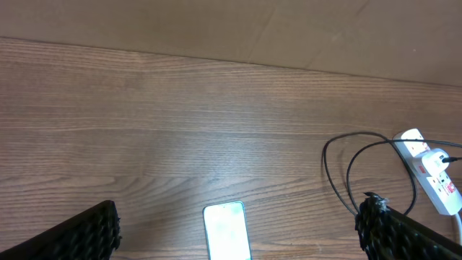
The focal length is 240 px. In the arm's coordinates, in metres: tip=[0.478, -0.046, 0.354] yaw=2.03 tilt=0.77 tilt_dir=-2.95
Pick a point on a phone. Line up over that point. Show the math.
Phone: pixel (228, 245)
Where the gripper would land: (182, 200)
Error right in the image ≈ 0.085 m
Error up in the image ≈ -0.078 m
Image right, in the arm's axes = (cos(yaw), sin(yaw)) = (cos(2.03), sin(2.03)) = (-0.443, 0.896)
Image up, in the arm's axes = (-sin(yaw), cos(yaw)) = (-0.896, -0.443)
Move = error right * image right + error up * image up = 0.085 * (-0.443, 0.896) + (-0.078) * (-0.896, -0.443) = (0.032, 0.111) m
Goal = tip + move = (0.478, -0.046) + (0.032, 0.111) = (0.510, 0.065) m
Length of the move = sqrt(0.032^2 + 0.111^2) = 0.116 m
Lined up already (within 0.02 m)? 0.116 >= 0.02, so no
